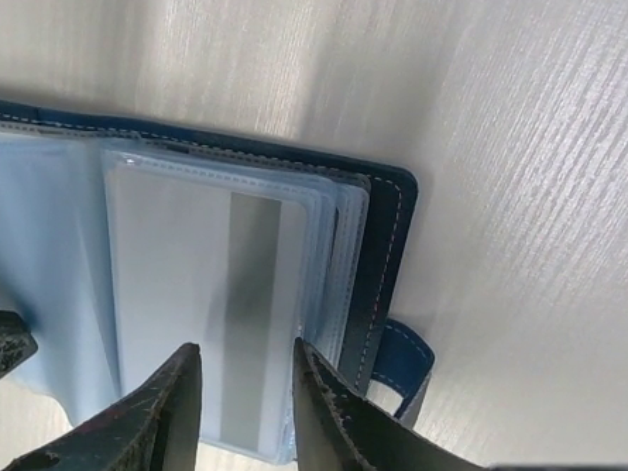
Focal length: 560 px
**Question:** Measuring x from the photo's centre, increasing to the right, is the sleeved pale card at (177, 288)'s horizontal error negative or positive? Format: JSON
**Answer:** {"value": "negative"}

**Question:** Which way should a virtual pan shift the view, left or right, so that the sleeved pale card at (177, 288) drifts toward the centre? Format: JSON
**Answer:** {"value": "left"}

